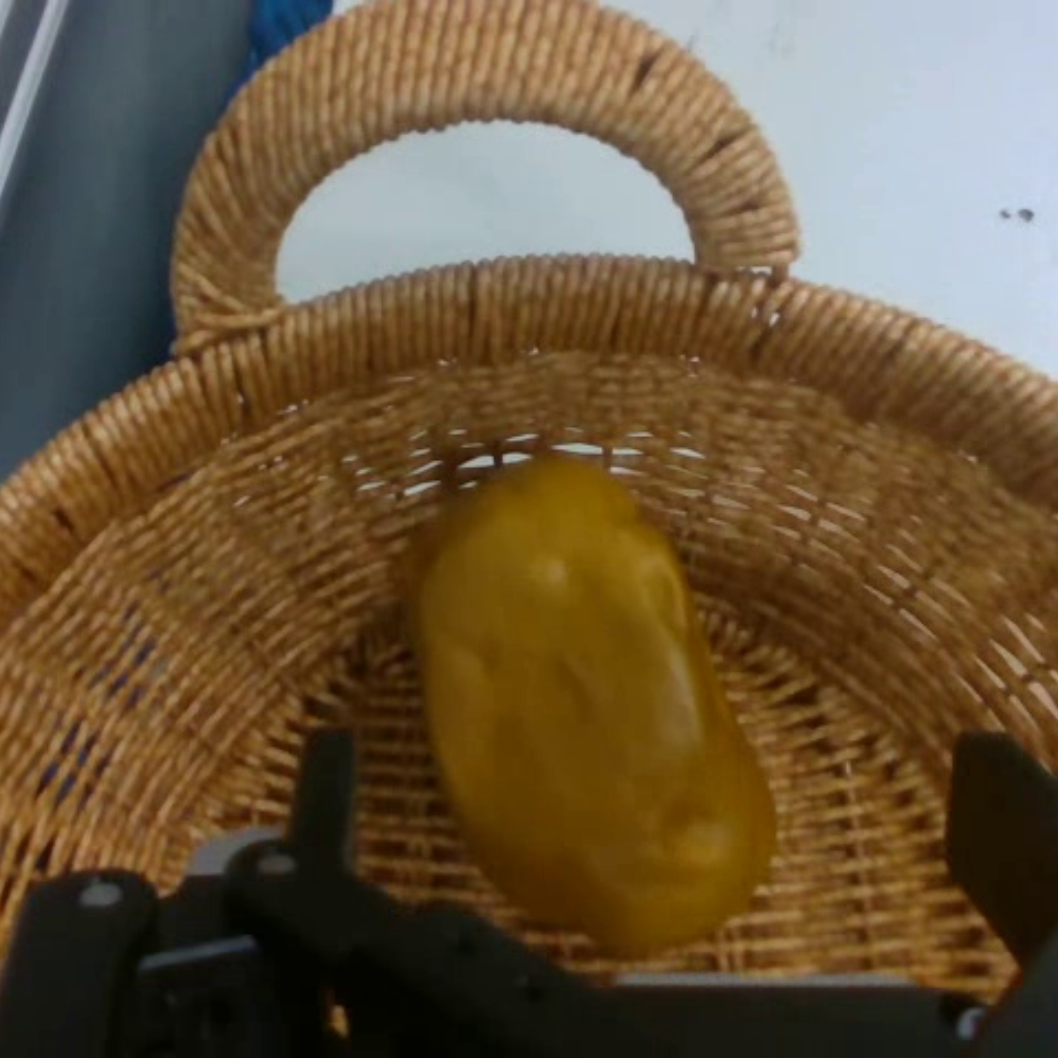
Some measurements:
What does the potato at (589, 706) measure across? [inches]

2.0 in.

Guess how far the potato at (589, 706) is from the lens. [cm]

22.1 cm.

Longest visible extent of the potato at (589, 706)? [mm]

86 mm.

